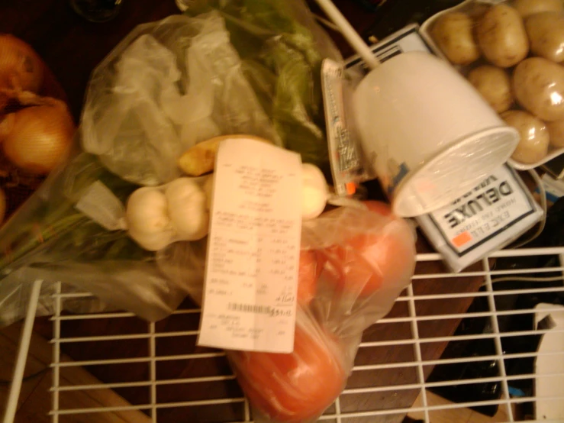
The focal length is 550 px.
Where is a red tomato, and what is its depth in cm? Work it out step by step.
Pixel: (292, 379)
Endpoints: (239, 383), (344, 372)
Span in the image = sqrt((344 - 239)^2 + (383 - 372)^2) = 106 px
True span ≈ 8.0 cm
Distance from the camera = focal length * true span / span in the image = 550 * 8.0 / 106 = 41.5 cm
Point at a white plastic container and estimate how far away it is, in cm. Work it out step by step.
Pixel: (427, 132)
Endpoints: (376, 68), (471, 187)
Span in the image = sqrt((471 - 376)^2 + (187 - 68)^2) = 152 px
True span ≈ 11.8 cm
Distance from the camera = focal length * true span / span in the image = 550 * 11.8 / 152 = 42.7 cm
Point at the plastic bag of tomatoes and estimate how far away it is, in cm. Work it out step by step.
Pixel: (329, 309)
Endpoints: (262, 419), (388, 208)
Span in the image = sqrt((388 - 262)^2 + (419 - 208)^2) = 246 px
True span ≈ 19.8 cm
Distance from the camera = focal length * true span / span in the image = 550 * 19.8 / 246 = 44.3 cm
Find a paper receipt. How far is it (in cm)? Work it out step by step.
Pixel: (252, 248)
Endpoints: (246, 349), (259, 141)
Span in the image = sqrt((259 - 246)^2 + (349 - 141)^2) = 208 px
True span ≈ 15.1 cm
Distance from the camera = focal length * true span / span in the image = 550 * 15.1 / 208 = 39.9 cm
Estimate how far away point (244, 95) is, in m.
0.478
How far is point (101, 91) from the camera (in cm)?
45.6
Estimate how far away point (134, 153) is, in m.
0.453
